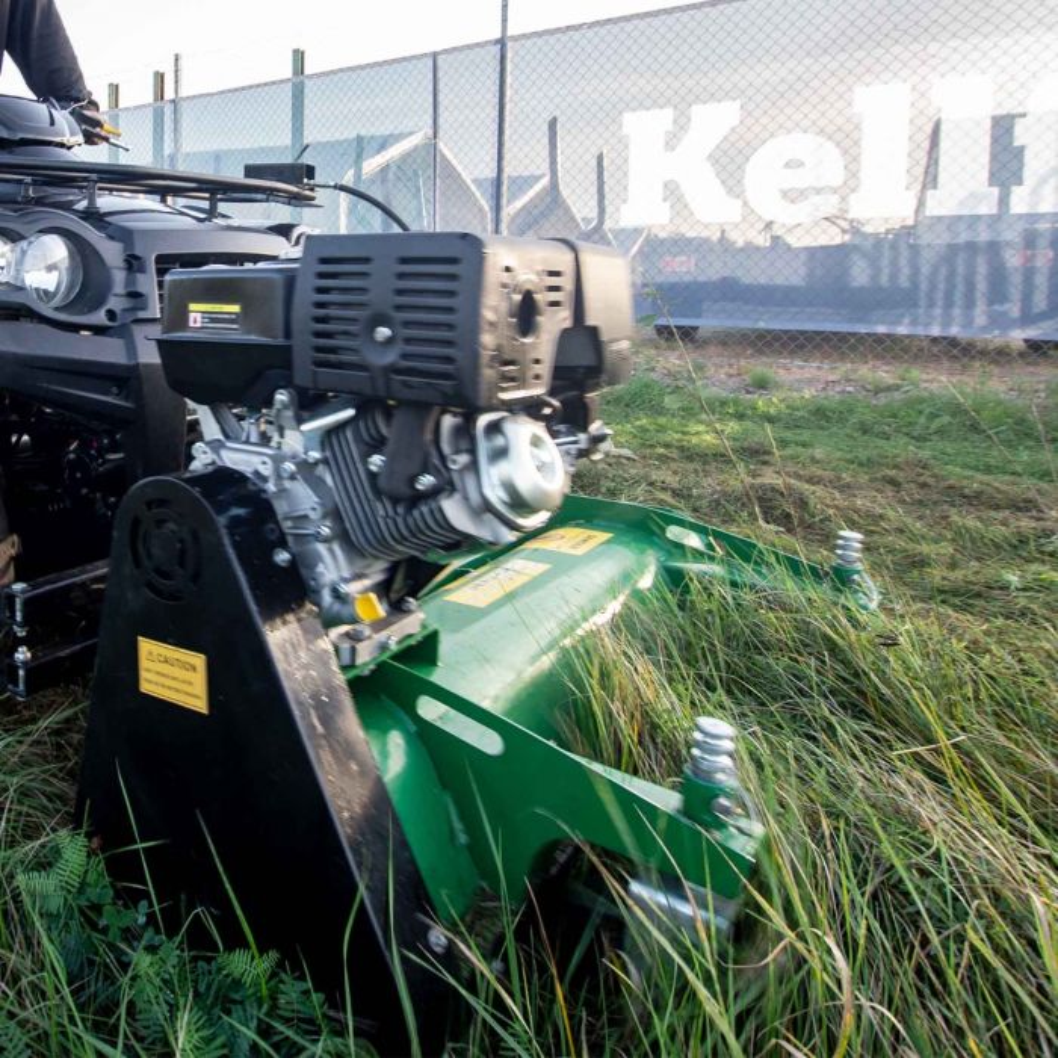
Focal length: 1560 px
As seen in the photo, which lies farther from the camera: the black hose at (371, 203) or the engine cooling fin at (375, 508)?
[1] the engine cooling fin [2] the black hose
2
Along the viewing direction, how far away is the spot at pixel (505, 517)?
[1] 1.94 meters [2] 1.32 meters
2
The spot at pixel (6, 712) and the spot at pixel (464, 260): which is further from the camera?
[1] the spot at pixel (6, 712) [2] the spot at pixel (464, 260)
1
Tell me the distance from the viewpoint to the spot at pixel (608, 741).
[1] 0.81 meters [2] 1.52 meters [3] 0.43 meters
2
